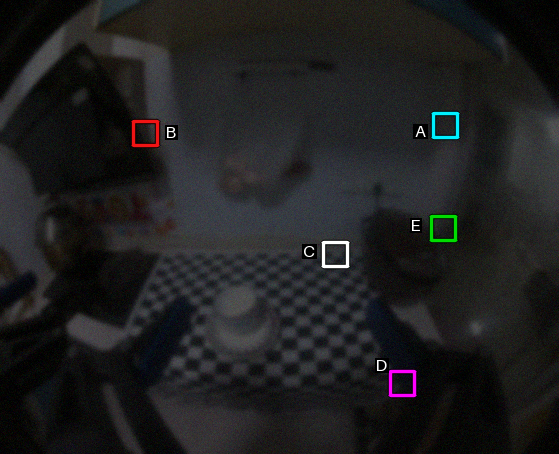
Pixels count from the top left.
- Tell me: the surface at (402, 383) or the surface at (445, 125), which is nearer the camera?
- the surface at (402, 383)
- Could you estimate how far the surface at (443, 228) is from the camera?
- 61.0 cm
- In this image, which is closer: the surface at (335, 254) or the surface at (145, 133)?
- the surface at (145, 133)
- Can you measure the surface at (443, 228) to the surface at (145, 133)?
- 109.6 cm
